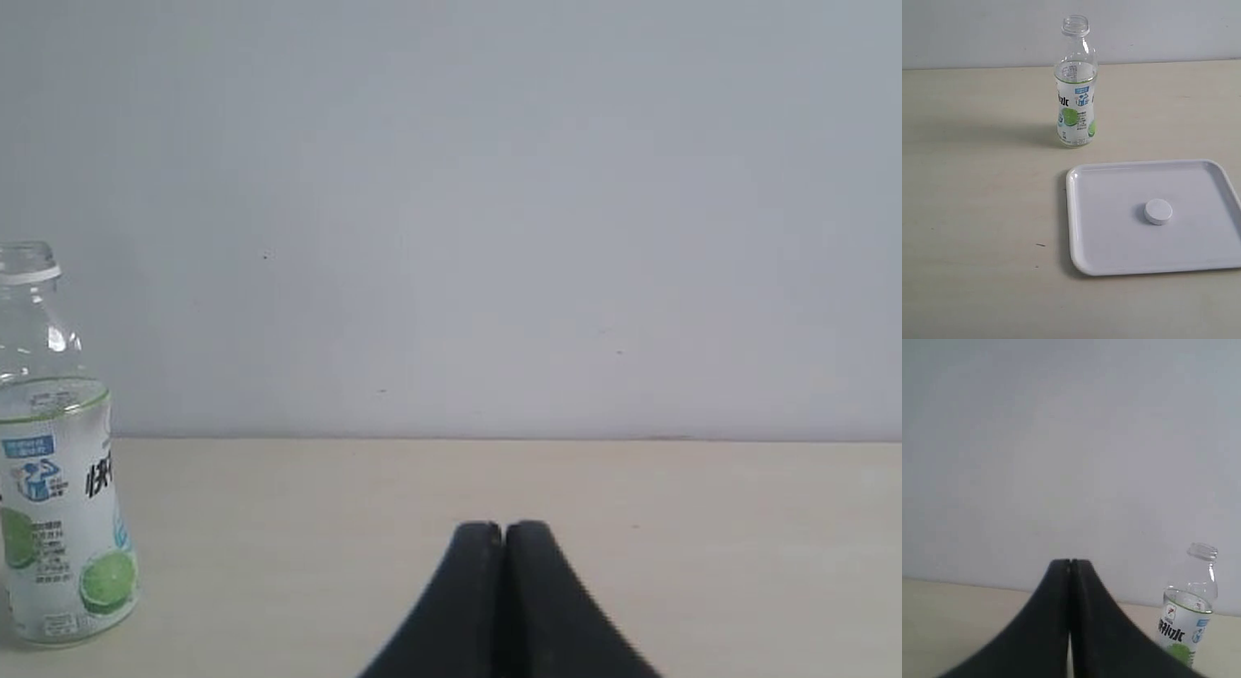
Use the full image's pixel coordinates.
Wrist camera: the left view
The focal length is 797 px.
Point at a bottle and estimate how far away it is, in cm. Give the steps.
Pixel: (52, 488)
Opposite edges: (15, 244), (80, 640)
Span in the image = sqrt((80 - 15)**2 + (640 - 244)**2) = 401 px
True span ~ 21.0 cm
Depth = focal length * true span / span in the image = 797 * 21.0 / 401 = 41.7 cm
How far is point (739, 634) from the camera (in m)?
0.436
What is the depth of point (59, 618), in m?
0.424
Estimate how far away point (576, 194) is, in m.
0.599
